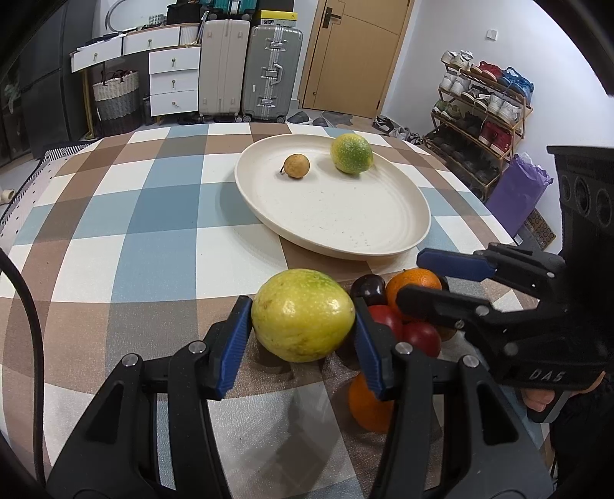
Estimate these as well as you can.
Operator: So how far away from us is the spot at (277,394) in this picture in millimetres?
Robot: about 121 mm
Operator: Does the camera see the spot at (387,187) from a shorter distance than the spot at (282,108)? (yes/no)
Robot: yes
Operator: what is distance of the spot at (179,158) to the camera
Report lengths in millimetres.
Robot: about 275 mm
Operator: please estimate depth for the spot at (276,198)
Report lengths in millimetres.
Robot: about 243 mm
